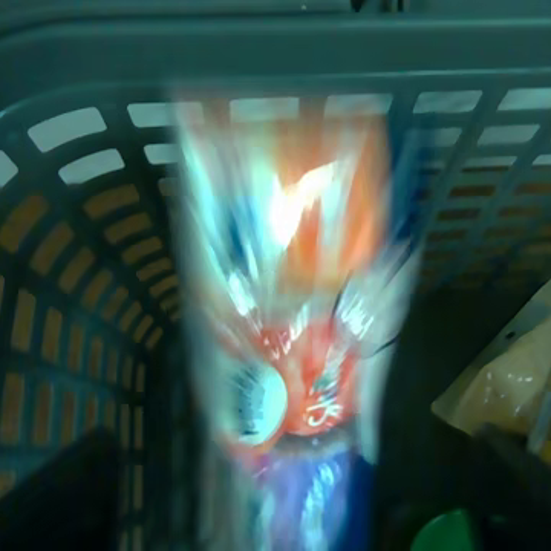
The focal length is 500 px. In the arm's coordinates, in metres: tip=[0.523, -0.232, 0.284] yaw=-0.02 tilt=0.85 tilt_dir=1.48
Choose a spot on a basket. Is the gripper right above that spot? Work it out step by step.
Basket: pixel (3, 346)
Where the gripper would land: (285, 470)
Gap right in the picture ≈ -0.111 m
Gap up in the picture ≈ 0.042 m
Picture right, in the arm's axes = (cos(yaw), sin(yaw)) = (cos(-0.02), sin(-0.02)) = (1.000, -0.020)
Picture up, in the arm's axes = (-sin(yaw), cos(yaw)) = (0.020, 1.000)
Move = gap right · picture right + gap up · picture up = -0.111 · (1.000, -0.020) + 0.042 · (0.020, 1.000) = (-0.110, 0.044) m
Target = tip + move = (0.523, -0.232) + (-0.110, 0.044) = (0.413, -0.188) m
Distance to move = √((-0.110)² + 0.044²) = 0.118 m
Lined up (within 0.02 m)? 0.118 ≥ 0.02, so no
